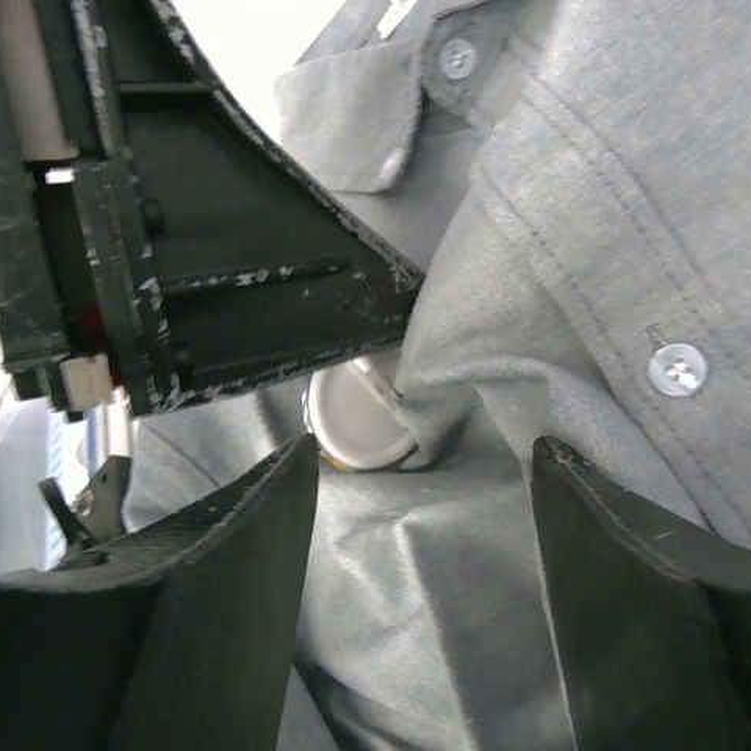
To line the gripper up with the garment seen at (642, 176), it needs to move fifty millimetres to the right.
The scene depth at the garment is one hundred thirty-eight millimetres.
